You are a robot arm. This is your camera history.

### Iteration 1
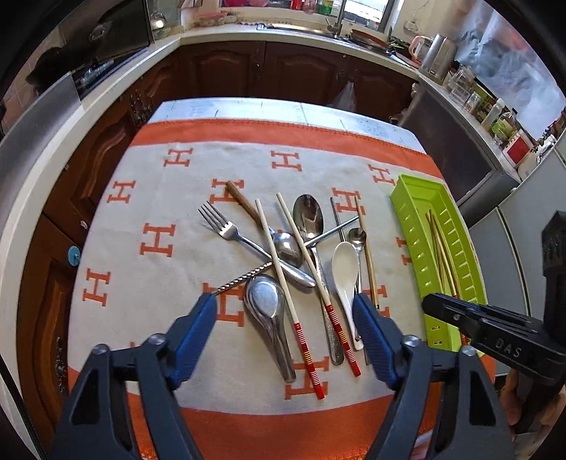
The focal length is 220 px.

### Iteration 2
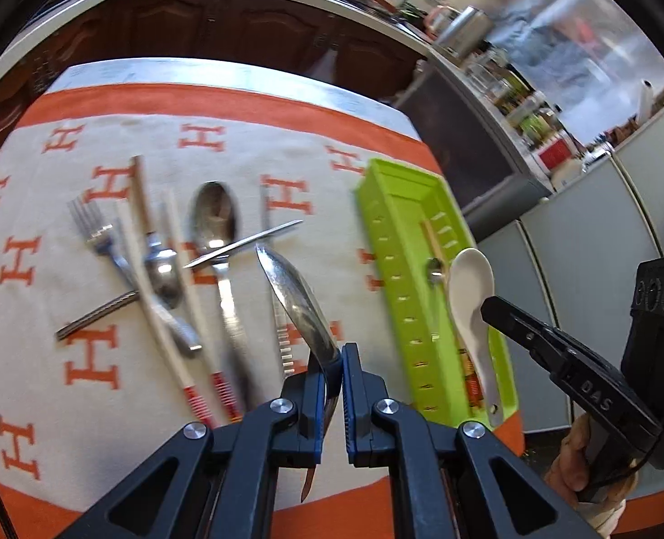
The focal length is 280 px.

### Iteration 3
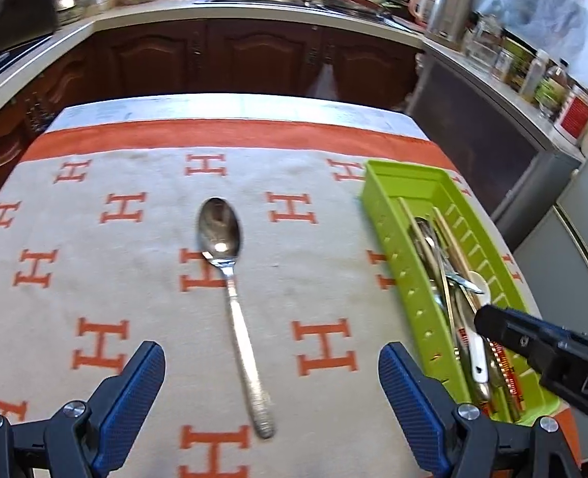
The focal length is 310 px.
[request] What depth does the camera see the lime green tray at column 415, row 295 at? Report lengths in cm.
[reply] 24.8 cm
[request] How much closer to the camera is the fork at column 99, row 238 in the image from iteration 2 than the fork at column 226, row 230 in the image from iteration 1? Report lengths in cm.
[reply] 9.5 cm
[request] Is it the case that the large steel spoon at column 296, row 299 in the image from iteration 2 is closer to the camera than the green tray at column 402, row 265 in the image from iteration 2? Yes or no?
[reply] yes
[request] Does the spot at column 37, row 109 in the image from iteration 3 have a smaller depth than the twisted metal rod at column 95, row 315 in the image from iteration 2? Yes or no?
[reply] no
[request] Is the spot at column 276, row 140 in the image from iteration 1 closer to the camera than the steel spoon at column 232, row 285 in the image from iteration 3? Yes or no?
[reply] no
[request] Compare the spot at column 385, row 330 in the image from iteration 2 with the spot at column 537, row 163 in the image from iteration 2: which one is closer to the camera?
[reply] the spot at column 385, row 330 in the image from iteration 2
